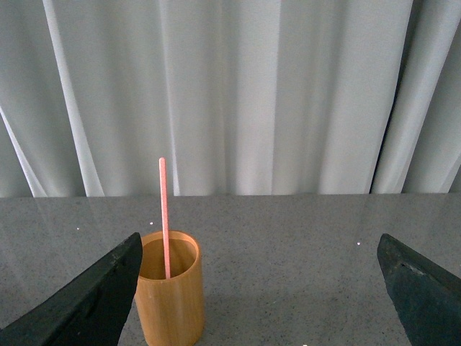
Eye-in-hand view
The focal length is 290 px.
**Question:** Tell me the along-axis distance from the gripper's tips to the cup. Give it in inches.
**Answer:** 4.6 in.

**Question:** In the camera on the hand, the cup is how much up or down from the gripper center line, in inches?
**Answer:** Down by 7.9 in.

**Question:** For alignment with the cup, what lateral step should the arm take, in inches?
**Answer:** Left by 2.8 in.

